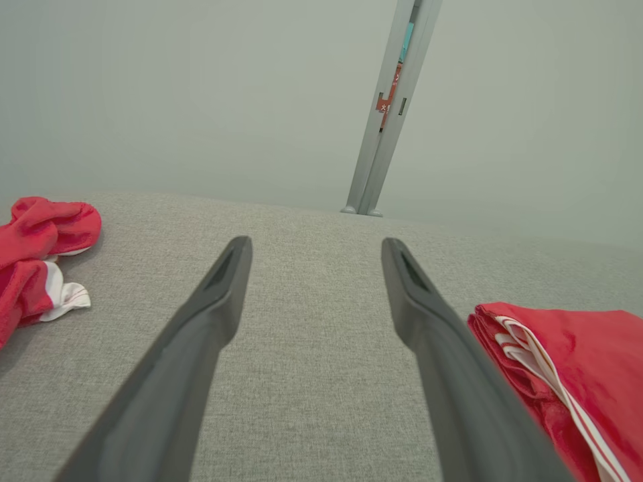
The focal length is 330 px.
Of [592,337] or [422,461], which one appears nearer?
[422,461]

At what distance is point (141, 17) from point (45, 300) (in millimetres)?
559

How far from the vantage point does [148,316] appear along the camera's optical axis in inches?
9.42

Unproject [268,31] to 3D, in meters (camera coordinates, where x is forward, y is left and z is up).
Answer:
(0.575, 0.096, 0.383)

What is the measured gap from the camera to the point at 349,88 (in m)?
0.645

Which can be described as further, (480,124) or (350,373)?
(480,124)

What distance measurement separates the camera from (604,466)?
0.194 metres

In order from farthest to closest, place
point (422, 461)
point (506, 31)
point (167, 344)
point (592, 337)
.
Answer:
point (506, 31) > point (592, 337) > point (422, 461) > point (167, 344)

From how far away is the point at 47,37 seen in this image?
0.533 metres

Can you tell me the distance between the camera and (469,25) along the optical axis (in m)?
0.610

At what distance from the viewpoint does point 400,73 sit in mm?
645

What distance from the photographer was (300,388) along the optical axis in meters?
0.217

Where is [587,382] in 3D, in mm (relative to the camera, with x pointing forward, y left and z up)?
(234, -186, -99)

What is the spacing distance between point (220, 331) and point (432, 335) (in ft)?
0.162

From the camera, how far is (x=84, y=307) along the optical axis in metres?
0.235

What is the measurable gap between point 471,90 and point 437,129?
9.8 cm

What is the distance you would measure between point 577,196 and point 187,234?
941mm
